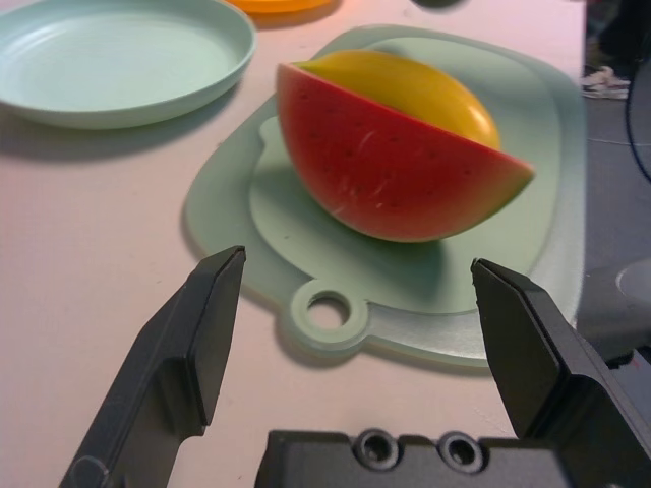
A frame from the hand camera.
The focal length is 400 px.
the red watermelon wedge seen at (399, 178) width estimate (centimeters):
5
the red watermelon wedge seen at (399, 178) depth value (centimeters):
16
